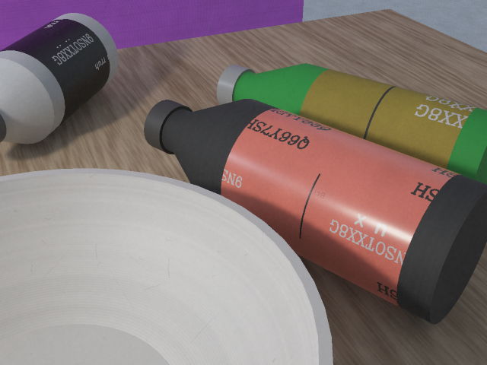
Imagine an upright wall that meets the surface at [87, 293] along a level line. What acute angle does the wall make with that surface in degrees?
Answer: 59°
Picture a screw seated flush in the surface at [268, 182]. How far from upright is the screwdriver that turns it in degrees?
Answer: 62°
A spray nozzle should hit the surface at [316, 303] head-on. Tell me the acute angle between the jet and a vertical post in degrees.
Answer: 0°
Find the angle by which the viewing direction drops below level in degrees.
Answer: 33°
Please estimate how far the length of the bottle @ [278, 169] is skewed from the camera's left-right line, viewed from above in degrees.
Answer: 40°
